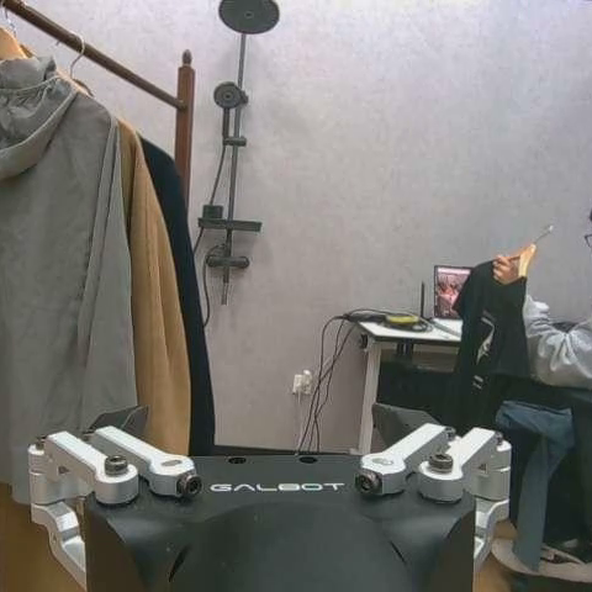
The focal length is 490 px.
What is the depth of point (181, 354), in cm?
85.7
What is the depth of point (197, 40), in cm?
211.2
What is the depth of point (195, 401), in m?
0.92
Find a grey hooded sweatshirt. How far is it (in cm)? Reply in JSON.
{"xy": [46, 323], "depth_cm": 73.3}
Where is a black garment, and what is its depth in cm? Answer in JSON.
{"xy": [493, 350], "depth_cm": 136.9}
